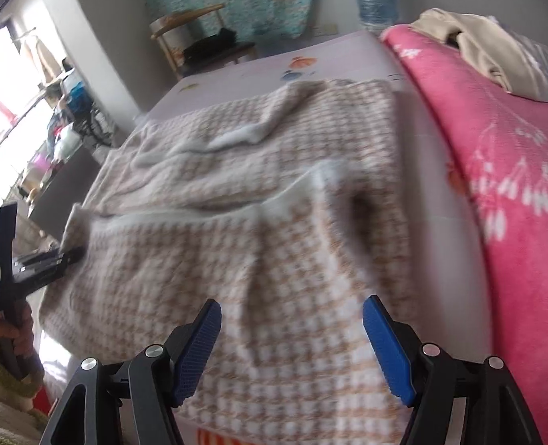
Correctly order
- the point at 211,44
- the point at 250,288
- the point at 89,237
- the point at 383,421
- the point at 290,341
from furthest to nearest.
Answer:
the point at 211,44
the point at 89,237
the point at 250,288
the point at 290,341
the point at 383,421

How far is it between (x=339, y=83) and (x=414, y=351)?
304mm

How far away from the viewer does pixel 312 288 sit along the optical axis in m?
0.159

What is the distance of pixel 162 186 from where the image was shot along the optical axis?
0.774 feet

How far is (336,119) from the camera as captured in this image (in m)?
0.227

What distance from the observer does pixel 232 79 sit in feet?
1.624

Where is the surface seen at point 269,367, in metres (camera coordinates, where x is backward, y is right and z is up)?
(-0.139, -0.004, -0.092)

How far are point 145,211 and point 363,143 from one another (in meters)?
0.218

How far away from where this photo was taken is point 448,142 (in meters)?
0.212

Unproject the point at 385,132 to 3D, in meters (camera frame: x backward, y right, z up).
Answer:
(-0.199, 0.100, 0.084)

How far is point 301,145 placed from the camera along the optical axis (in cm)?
21.8

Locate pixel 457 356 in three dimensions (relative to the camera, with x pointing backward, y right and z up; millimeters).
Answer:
(-103, 112, -80)

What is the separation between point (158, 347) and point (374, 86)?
0.305 metres

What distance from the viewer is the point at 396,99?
227mm

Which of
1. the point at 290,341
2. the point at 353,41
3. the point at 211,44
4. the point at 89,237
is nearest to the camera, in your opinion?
the point at 290,341

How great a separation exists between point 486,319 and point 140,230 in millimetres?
291

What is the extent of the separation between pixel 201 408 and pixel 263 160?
0.207 meters

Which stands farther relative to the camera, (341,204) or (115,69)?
(115,69)

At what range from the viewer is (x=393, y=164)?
0.178 metres

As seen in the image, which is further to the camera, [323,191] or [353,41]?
[353,41]

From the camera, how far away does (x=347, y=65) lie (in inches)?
14.17

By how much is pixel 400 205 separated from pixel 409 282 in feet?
0.189

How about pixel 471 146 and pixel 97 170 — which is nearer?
pixel 471 146
